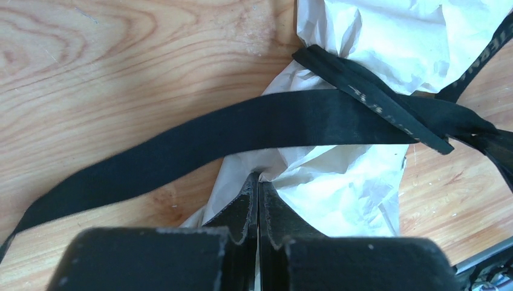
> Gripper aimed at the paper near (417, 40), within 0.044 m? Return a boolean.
False
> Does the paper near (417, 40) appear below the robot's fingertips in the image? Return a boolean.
False
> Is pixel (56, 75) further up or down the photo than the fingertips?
Up
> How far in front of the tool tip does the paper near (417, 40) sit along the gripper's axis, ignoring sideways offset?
Around 0.033 m
